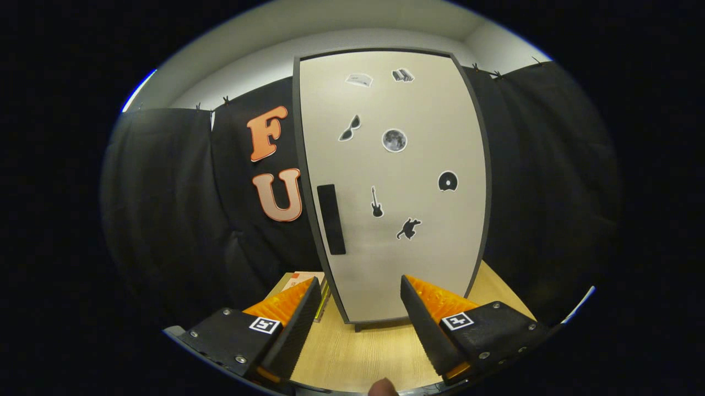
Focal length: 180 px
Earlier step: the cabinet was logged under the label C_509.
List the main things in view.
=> Cabinet door, stickers, two letters, black curtain, wooden surface, gripper fingers
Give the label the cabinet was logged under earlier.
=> The cabinet was logged under the label C_509.
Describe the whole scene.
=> A pale door with a dark frame stands upright on a light wooden surface, with several stickers on its front. Black curtains hang behind it, with two large letters to the left of the door. Two gripper fingers reach in from the bottom of the view.
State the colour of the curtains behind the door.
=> The curtains are black.
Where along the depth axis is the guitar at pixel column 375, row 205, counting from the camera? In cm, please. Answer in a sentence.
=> The estimated depth of the guitar at pixel column 375, row 205 from the camera is 28.8 cm.
